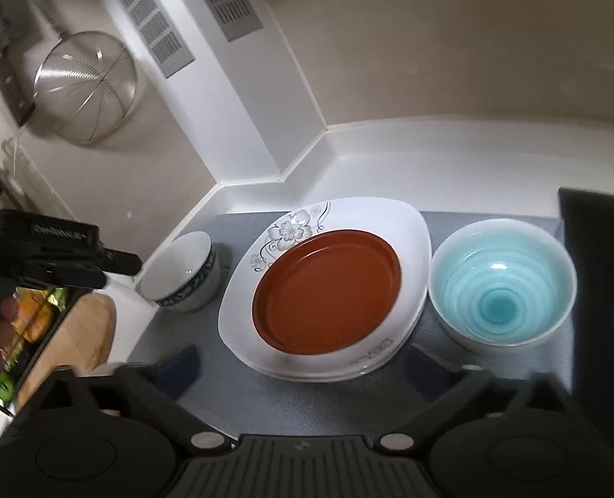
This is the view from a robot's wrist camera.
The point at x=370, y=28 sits 0.362 metres from the camera.
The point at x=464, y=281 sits 0.258 metres from the camera.
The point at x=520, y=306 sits 0.230 metres from the camera.
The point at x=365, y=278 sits 0.308 metres from the camera.
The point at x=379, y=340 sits 0.242 metres from the camera.
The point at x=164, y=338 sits 0.394 metres from the camera.
